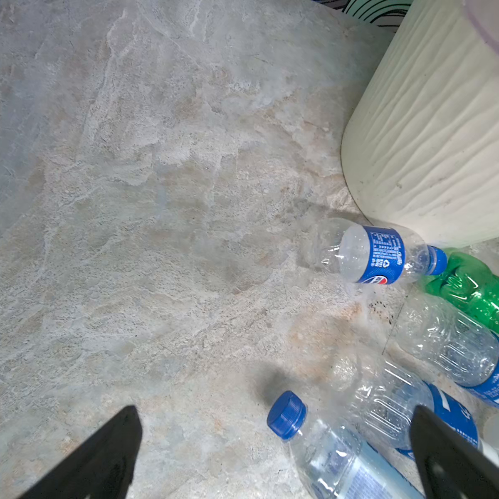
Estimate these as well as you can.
In the camera's image, would moving the blue-labelled bottle at 343,470 straight to the left head it toward the green bottle at 490,298?
no
Which way does the blue-labelled bottle at 343,470 slide in the picture if it's pulled toward the green bottle at 490,298, left or right?
right
Moving your eyes downward from the top of the picture, which do you hit first: the green bottle at 490,298 or the blue-labelled bottle at 343,470?
the green bottle
